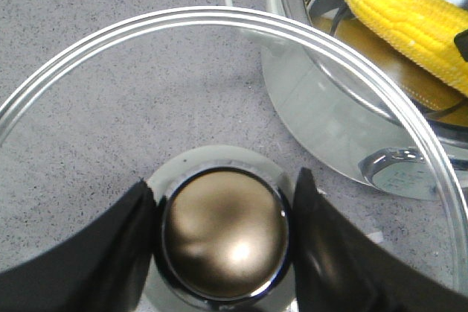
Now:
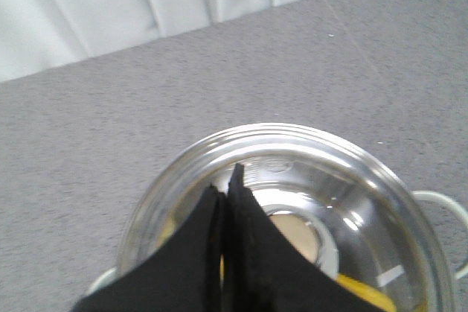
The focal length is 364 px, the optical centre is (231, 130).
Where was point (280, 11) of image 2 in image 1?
out of view
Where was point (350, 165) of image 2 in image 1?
out of view
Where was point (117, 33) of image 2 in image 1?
out of view
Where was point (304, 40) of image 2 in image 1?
out of view
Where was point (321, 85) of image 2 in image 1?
out of view
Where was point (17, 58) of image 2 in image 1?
out of view
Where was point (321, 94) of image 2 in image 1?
out of view
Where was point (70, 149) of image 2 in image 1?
out of view
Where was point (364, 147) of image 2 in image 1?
out of view
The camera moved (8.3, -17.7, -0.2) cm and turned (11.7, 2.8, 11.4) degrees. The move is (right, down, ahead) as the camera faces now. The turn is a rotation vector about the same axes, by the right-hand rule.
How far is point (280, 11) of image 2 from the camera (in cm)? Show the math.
Match in image 1: out of view, so can't triangulate
Depth by eye ~ 60.1 cm
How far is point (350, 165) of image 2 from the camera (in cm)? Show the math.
Match in image 1: out of view, so can't triangulate
Depth by eye ~ 30.5 cm
